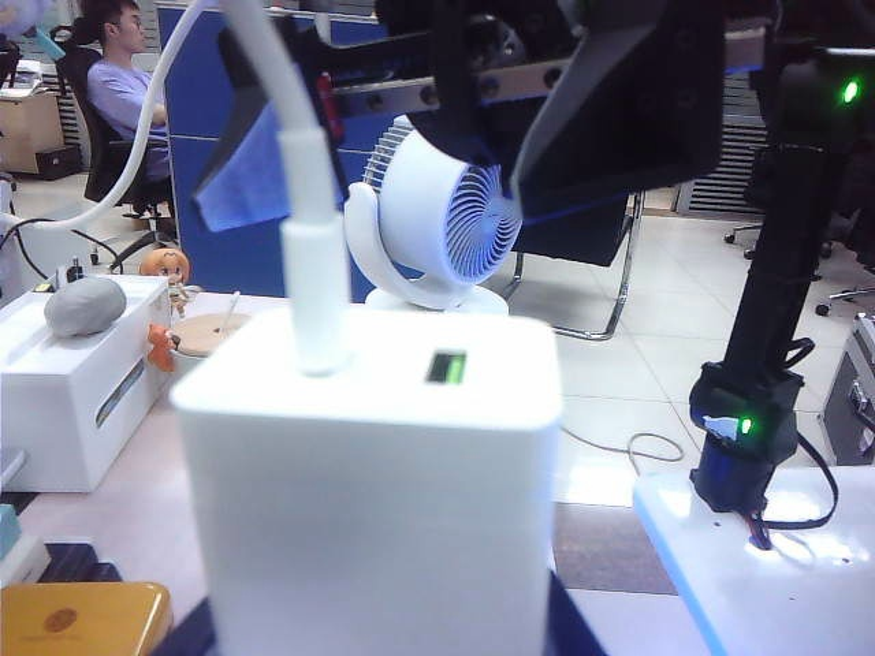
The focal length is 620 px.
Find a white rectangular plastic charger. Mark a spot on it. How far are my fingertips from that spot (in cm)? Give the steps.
Where the fingertips would meet: pixel (388, 578), depth ≈ 9.5 cm
White rectangular plastic charger: pixel (375, 495), depth ≈ 6.8 cm
Forward = object depth - fingertip depth = 6.8 - 9.5 = -2.7 cm
Right of the fingertips ≈ 0.1 cm
Down from the fingertips ≈ -2.0 cm
Total distance = sqrt(forward^2 + right^2 + down^2) = sqrt((-2.7)^2 + 0.1^2 + (-2.0)^2) = 3.4 cm
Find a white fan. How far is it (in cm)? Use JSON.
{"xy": [429, 212], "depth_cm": 72.1}
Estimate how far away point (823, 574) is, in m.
0.522
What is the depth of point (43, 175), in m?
4.681
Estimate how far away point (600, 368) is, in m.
2.567
